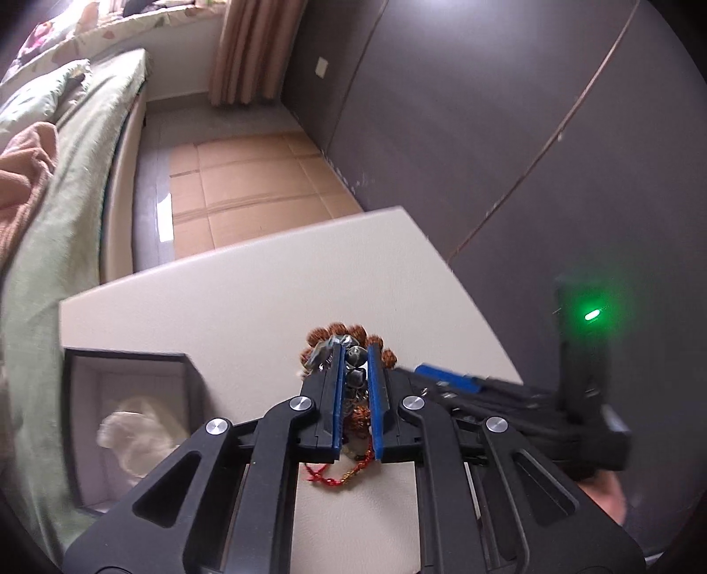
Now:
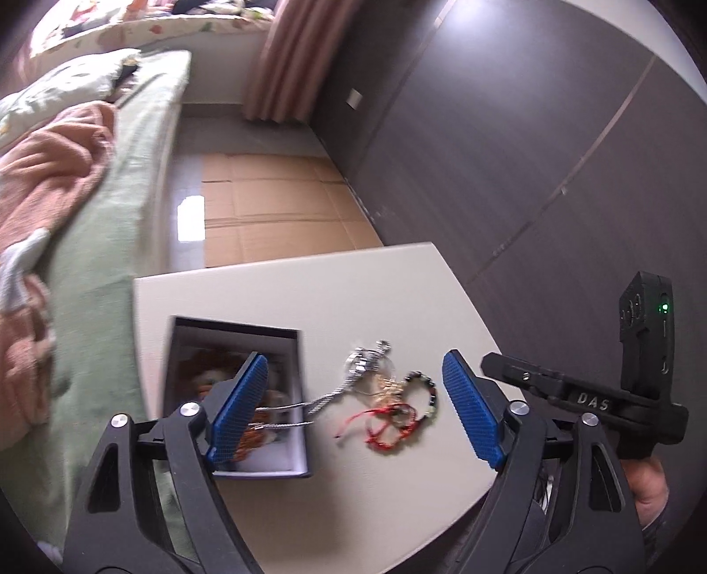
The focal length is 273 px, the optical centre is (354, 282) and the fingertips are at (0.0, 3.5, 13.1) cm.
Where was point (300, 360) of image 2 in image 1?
[195, 383]
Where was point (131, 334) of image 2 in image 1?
[57, 362]
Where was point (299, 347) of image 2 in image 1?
[190, 370]
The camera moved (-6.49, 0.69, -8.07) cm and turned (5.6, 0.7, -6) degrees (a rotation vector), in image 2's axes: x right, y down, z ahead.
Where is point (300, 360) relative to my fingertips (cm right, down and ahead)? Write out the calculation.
Same point in image 1: (195, 383)
Lens distortion: too large to triangulate
Depth by eye ≈ 19.7 cm
Right of the camera ≈ -4.1 cm
Down from the camera ≈ 5.9 cm
From the fingertips = (right, down, depth) − fingertips = (-4.1, 5.9, 19.7) − (0.0, 3.5, 13.1) = (-4.1, 2.4, 6.6) cm
Would the fingertips close on that exact spot? no
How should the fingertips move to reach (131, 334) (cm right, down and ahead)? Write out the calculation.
Same point in image 1: (57, 362)
Lens distortion: too large to triangulate
Depth by eye ≈ 19.8 cm
Right of the camera ≈ -22.0 cm
Down from the camera ≈ 5.1 cm
From the fingertips = (right, down, depth) − fingertips = (-22.0, 5.1, 19.8) − (0.0, 3.5, 13.1) = (-22.0, 1.6, 6.7) cm
Would the fingertips close on that exact spot? no
